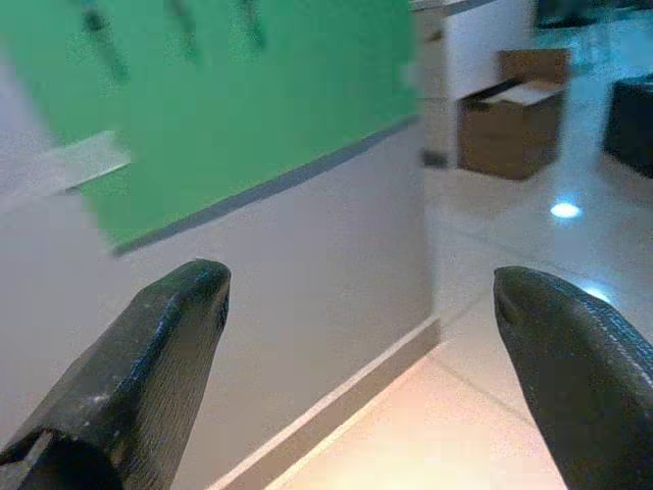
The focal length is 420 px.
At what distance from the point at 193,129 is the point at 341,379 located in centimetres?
57.0

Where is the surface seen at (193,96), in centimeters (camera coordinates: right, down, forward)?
(-16.1, -17.7, 47.8)

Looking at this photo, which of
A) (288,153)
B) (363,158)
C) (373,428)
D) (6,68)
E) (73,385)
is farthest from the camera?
(373,428)

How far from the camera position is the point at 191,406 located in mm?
82

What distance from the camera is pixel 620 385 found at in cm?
6.2

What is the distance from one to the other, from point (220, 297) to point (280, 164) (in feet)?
1.67

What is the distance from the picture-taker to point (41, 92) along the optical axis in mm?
396

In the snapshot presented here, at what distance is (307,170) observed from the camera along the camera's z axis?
62.7 cm

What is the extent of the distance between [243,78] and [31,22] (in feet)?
0.70

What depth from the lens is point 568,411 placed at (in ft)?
0.24

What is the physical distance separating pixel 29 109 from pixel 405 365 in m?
0.84

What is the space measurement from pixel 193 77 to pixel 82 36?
11.2 centimetres

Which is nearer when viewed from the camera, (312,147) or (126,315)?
(126,315)

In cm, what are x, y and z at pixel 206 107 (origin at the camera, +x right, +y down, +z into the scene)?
(-14.9, -16.9, 49.2)

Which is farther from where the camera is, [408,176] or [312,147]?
[408,176]

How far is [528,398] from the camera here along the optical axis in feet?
0.28

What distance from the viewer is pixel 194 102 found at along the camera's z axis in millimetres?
482

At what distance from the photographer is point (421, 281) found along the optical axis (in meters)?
0.91

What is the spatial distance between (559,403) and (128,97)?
487mm

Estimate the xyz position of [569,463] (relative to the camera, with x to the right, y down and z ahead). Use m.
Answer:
(0.042, 0.038, 0.072)

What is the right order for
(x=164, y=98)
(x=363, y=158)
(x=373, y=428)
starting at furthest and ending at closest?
(x=373, y=428), (x=363, y=158), (x=164, y=98)

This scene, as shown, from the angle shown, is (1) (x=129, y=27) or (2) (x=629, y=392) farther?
(1) (x=129, y=27)

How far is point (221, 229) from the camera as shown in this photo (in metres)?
0.56
